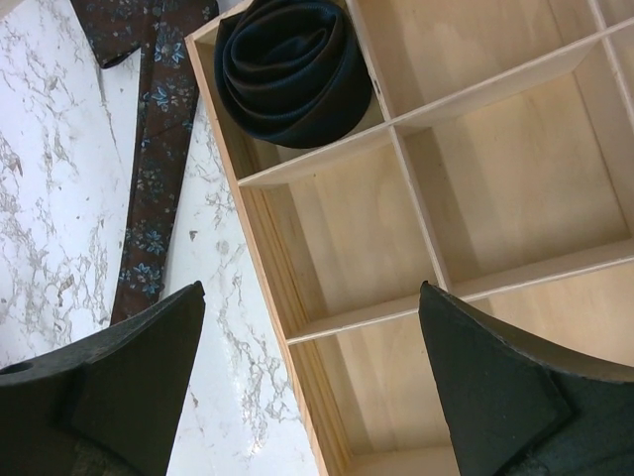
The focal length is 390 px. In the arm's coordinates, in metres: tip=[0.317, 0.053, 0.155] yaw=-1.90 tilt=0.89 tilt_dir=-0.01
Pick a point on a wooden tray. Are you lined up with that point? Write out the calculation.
Wooden tray: pixel (480, 180)
Spot straight below the gripper: (381, 260)
Offset right in the picture: about 0.065 m
Offset up in the picture: about 0.054 m
Picture right, in the arm's axes = (cos(yaw), sin(yaw)) = (cos(-1.90), sin(-1.90)) = (-0.323, -0.946)
Picture up, in the arm's axes = (-sin(yaw), cos(yaw)) = (0.946, -0.323)
Move = offset right * picture right + offset up * picture up = 0.065 * (-0.323, -0.946) + 0.054 * (0.946, -0.323) = (0.030, -0.079) m
Target = tip + move = (0.317, 0.053) + (0.030, -0.079) = (0.347, -0.026) m
Length of the move = sqrt(0.030^2 + (-0.079)^2) = 0.085 m
Lined up (within 0.02 m)? 0.085 >= 0.02, so no
